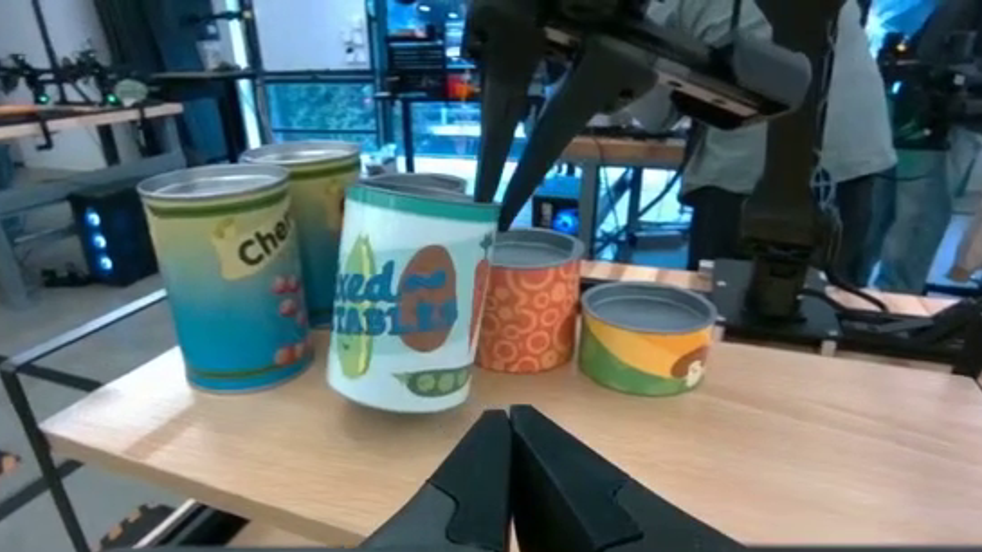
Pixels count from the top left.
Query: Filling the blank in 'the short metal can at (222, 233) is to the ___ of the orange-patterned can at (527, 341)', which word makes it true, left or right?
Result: Left
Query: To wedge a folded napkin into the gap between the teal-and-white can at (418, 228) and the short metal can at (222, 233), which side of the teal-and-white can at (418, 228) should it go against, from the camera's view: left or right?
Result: Left
